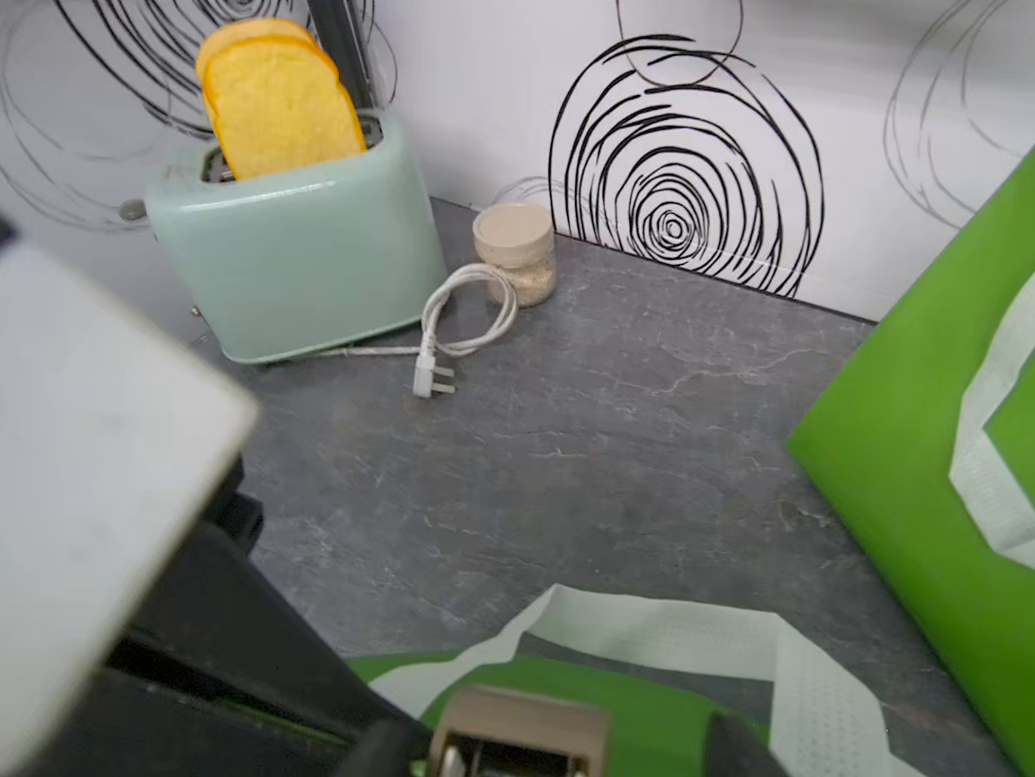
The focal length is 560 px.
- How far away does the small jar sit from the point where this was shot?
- ~53.6 cm
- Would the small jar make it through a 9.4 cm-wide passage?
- yep
